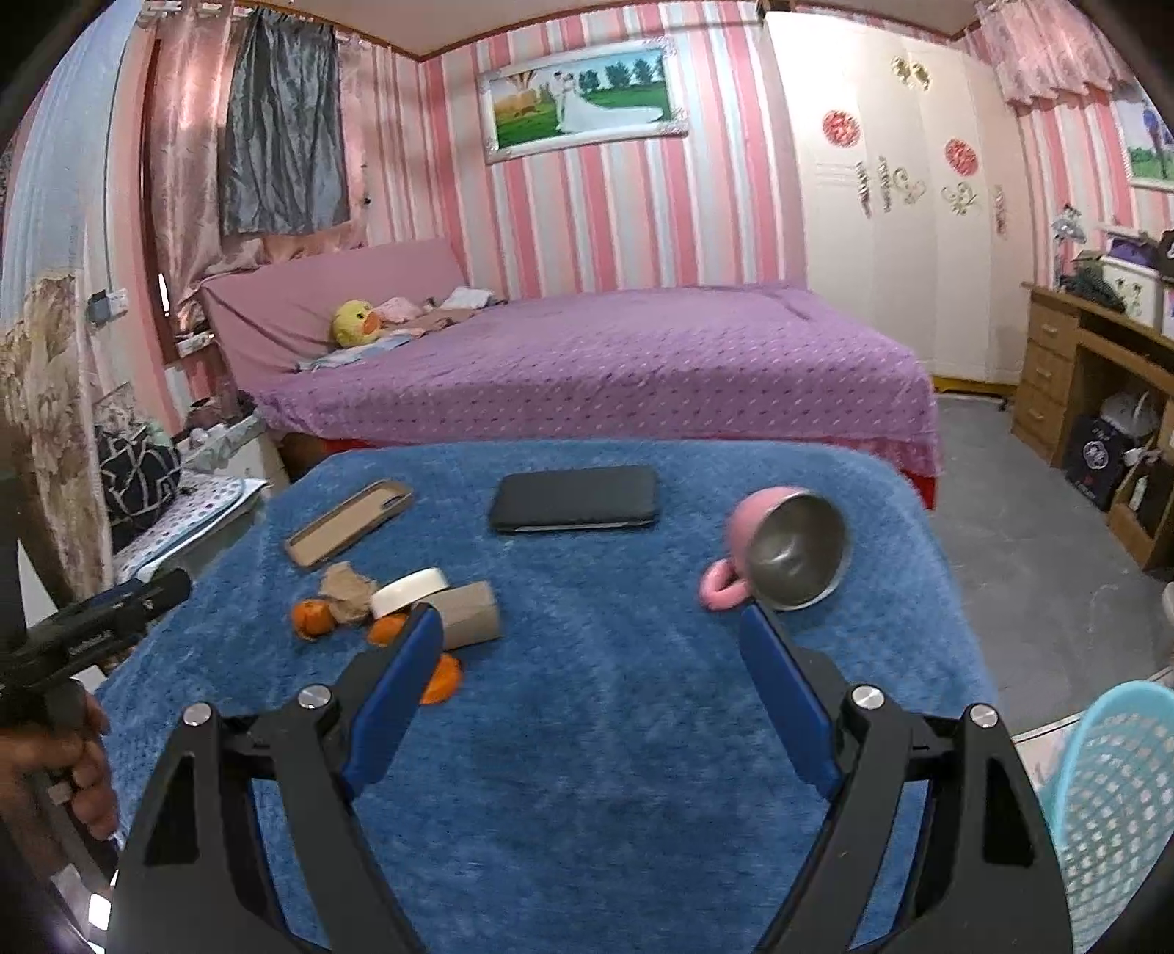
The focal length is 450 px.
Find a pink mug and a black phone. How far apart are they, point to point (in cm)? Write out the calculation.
Pink mug: at (784, 534), depth: about 29.0 cm
Black phone: at (596, 498), depth: about 40.5 cm
Gap in the image plane: about 12.9 cm
Depth gap = 40.5 - 29.0 = 11.5 cm
Distance = sqrt(gap in the image plane^2 + depth gap^2) = sqrt(12.9^2 + 11.5^2) = 17.3 cm
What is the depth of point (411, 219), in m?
2.48
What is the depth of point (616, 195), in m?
2.45
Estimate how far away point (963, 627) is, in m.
0.22
